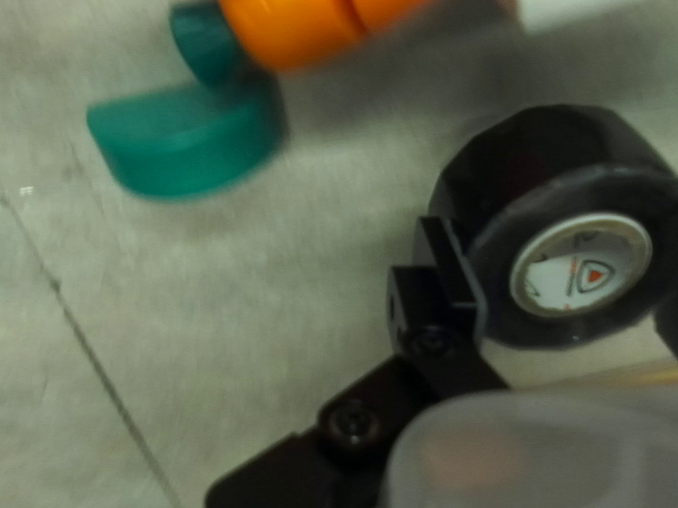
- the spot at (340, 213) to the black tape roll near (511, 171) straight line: 83 mm
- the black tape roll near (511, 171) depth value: 138 mm
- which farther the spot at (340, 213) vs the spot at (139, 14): the spot at (340, 213)
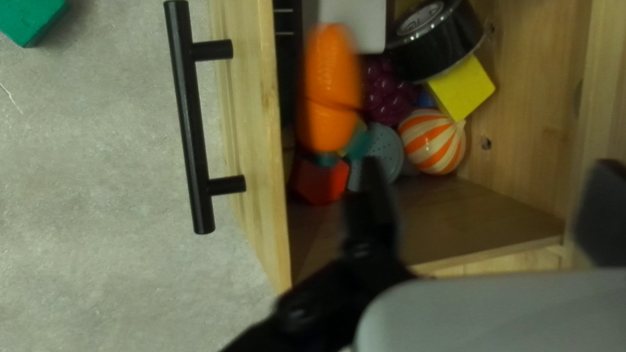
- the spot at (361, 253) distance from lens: 111 mm
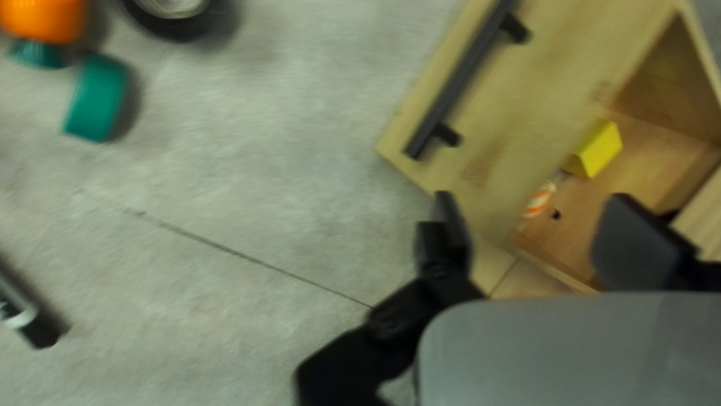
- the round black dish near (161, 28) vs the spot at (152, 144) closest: the round black dish near (161, 28)
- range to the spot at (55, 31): 185 mm
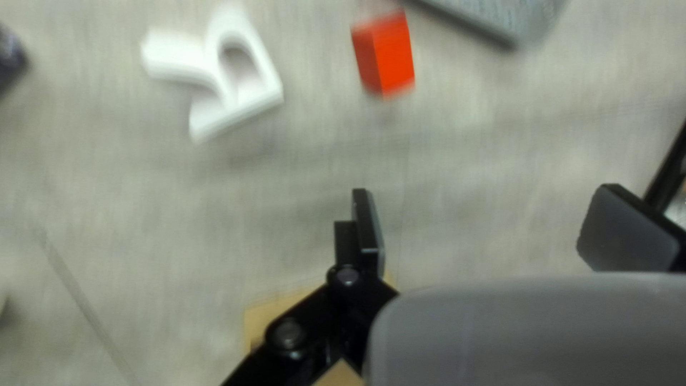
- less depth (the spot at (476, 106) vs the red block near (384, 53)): the red block near (384, 53)
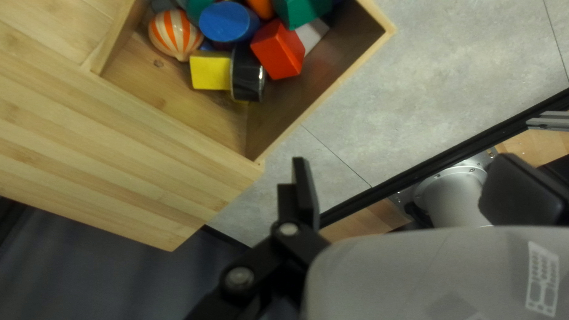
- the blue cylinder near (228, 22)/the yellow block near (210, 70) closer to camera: the blue cylinder
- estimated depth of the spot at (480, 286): 68 mm
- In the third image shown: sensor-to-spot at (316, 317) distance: 412 mm
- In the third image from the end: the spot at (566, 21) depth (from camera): 234 mm
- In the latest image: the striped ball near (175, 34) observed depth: 298 mm
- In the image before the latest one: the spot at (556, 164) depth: 390 mm
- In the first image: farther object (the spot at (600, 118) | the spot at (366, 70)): the spot at (366, 70)
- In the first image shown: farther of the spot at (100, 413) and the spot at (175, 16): the spot at (100, 413)
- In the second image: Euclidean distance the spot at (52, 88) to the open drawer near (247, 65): 156 mm
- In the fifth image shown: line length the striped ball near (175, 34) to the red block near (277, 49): 102 mm
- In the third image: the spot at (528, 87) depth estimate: 241 mm
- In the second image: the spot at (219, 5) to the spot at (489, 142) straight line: 204 mm
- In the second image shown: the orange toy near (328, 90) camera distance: 253 mm
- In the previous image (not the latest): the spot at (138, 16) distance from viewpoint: 241 mm
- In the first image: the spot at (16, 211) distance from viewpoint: 191 mm
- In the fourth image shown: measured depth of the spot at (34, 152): 280 mm
